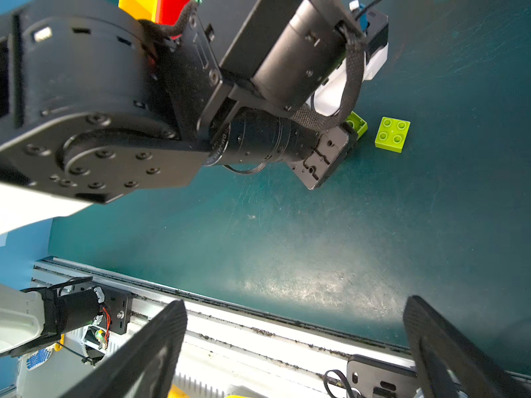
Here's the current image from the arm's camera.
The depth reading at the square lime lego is 269mm.
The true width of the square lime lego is 33mm.
